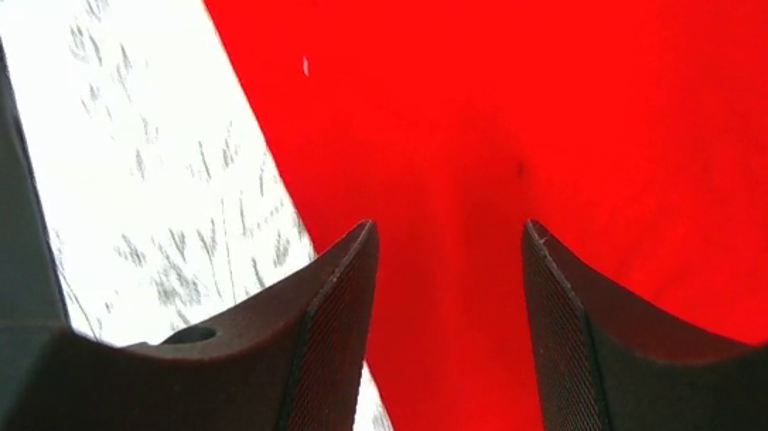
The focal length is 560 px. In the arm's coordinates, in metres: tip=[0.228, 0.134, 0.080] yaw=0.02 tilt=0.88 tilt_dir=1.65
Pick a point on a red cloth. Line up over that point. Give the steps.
Red cloth: at (617, 31)
Going straight down, the gripper lands at: (461, 212)
Offset right in the image ≈ 0.058 m
Offset up in the image ≈ 0.070 m
Image right, in the arm's axes = (cos(yaw), sin(yaw)) = (cos(0.02), sin(0.02)) = (1.000, 0.020)
Image up, in the arm's axes = (-sin(yaw), cos(yaw)) = (-0.020, 1.000)
Move = offset right × image right + offset up × image up = 0.058 × (1.000, 0.020) + 0.070 × (-0.020, 1.000) = (0.057, 0.071) m
Goal = tip + move = (0.228, 0.134) + (0.057, 0.071) = (0.285, 0.205) m
Distance to move = √(0.057² + 0.071²) = 0.091 m
Lined up to begin with (within 0.02 m)? 0.091 ≥ 0.02, so no
